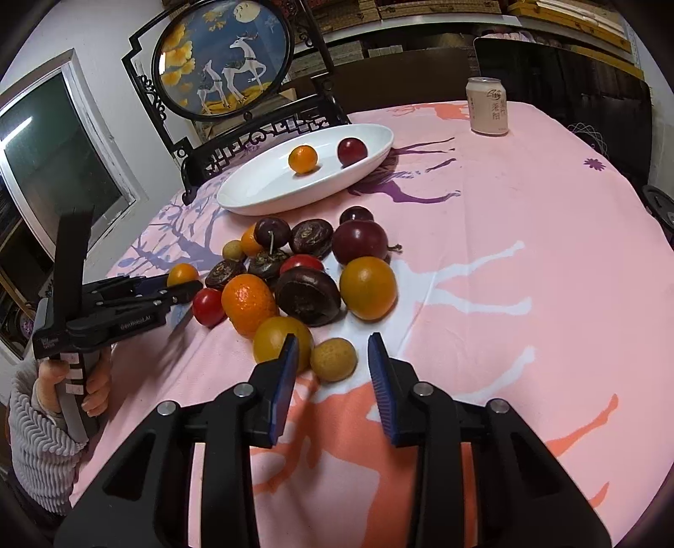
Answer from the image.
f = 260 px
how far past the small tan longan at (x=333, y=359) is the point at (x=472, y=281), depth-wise approx. 23 millimeters
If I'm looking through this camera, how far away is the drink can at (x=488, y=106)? approx. 268 millimeters
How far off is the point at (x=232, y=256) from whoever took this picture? approx. 243 millimeters
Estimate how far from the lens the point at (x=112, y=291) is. approx. 185 millimeters
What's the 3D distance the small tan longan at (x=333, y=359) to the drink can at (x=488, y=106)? approx. 391 millimeters
